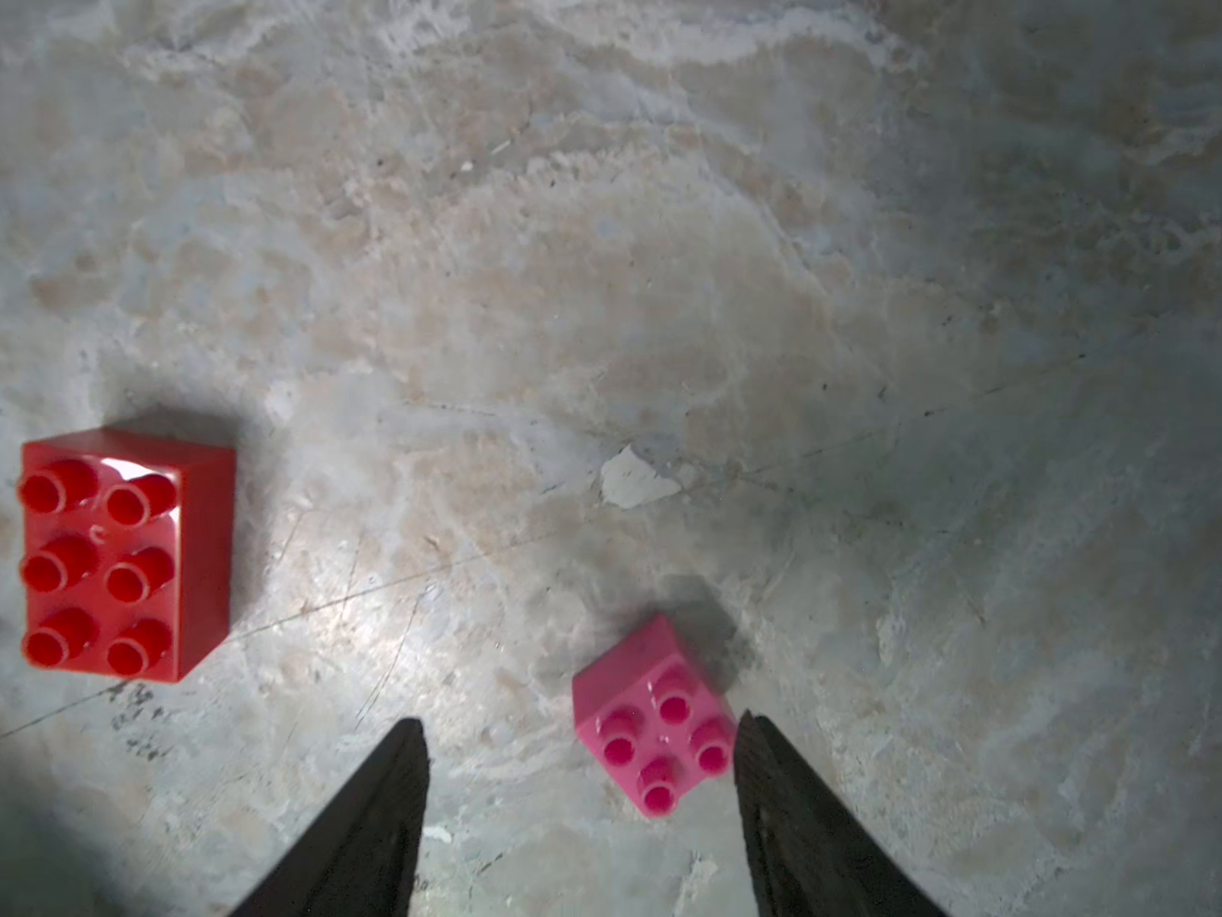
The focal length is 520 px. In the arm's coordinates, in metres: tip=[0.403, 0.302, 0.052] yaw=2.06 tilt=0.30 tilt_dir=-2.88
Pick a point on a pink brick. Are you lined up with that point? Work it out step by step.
Pink brick: pixel (651, 717)
Spot straight below the gripper: (557, 623)
Gap right in the picture ≈ 0.021 m
Gap up in the picture ≈ -0.012 m
Picture right, in the arm's axes = (cos(yaw), sin(yaw)) = (cos(2.06), sin(2.06)) = (-0.470, 0.883)
Picture up, in the arm's axes = (-sin(yaw), cos(yaw)) = (-0.883, -0.470)
Move = gap right * picture right + gap up * picture up = 0.021 * (-0.470, 0.883) + (-0.012) * (-0.883, -0.470) = (0.001, 0.024) m
New position = tip + move = (0.403, 0.302) + (0.001, 0.024) = (0.404, 0.326) m
Distance to move = sqrt(0.001^2 + 0.024^2) = 0.024 m
Lined up (within 0.02 m)? 0.024 >= 0.02, so no
